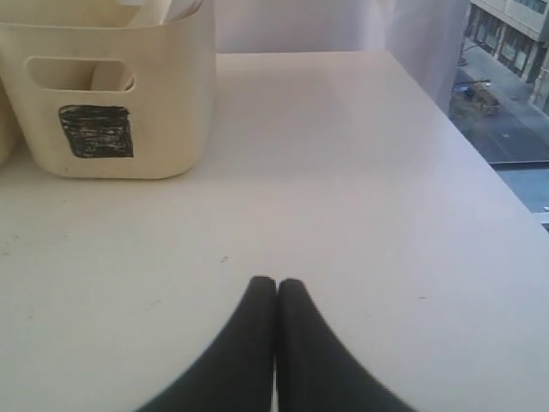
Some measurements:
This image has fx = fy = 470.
[request] Kindly provide the distance between point column 102, row 277 and point column 186, row 227.
[a] 5.9 inches
[b] 11.6 inches
[c] 3.0 inches
[reply] c
[request] Point column 460, row 370 vs point column 71, row 117, which is nearer the lens?
[a] point column 460, row 370
[b] point column 71, row 117
[reply] a
[request] Work out how far point column 371, row 184 is from the camera's viewpoint.
[a] 17.2 inches
[b] 7.9 inches
[c] 25.4 inches
[d] 11.7 inches
[reply] a
